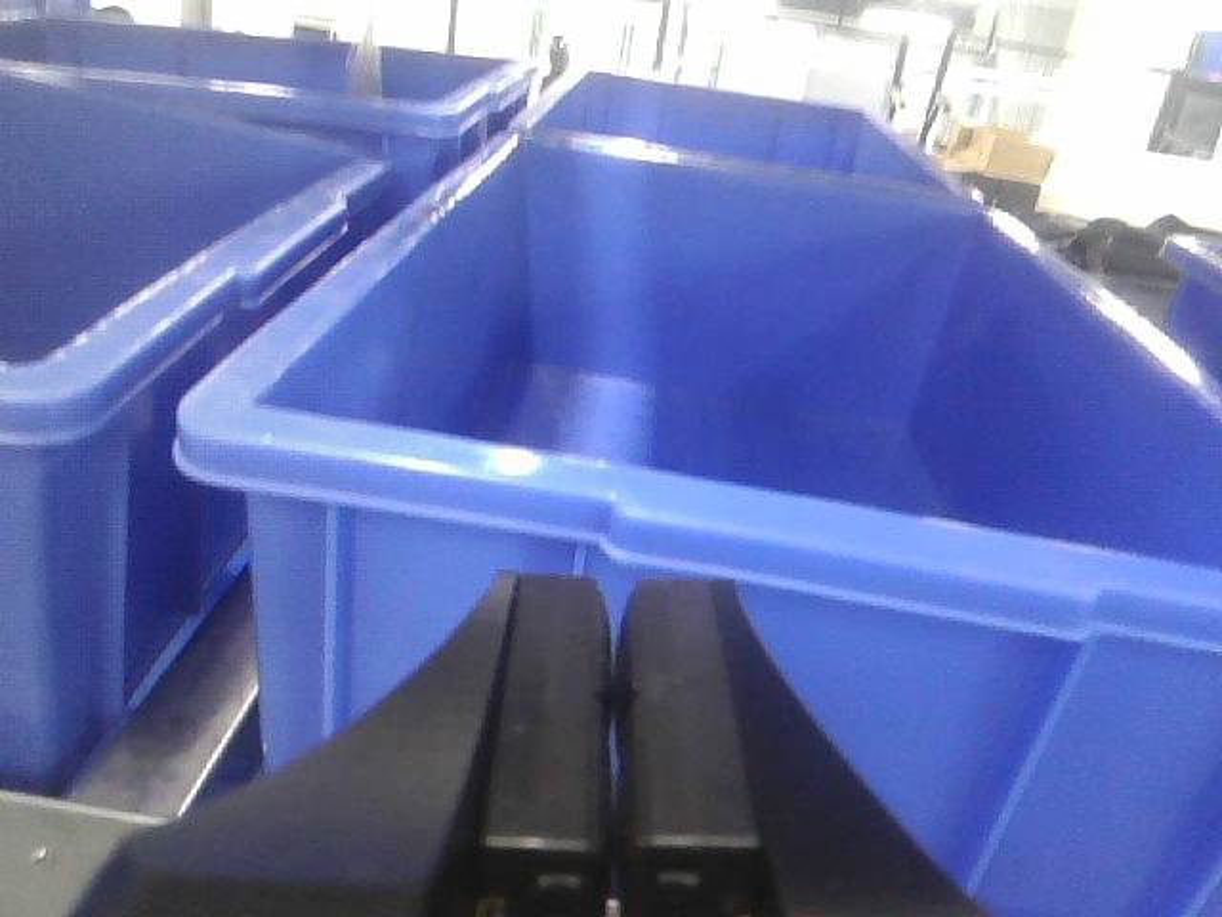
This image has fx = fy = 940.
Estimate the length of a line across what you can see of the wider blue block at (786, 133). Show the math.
Real span: about 34.5 cm
Edges: (544, 97), (922, 154)
Apparent span = sqrt((922 - 544)^2 + (154 - 97)^2) = 382 px
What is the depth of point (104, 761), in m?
0.336
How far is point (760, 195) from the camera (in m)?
0.657
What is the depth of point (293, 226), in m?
0.415
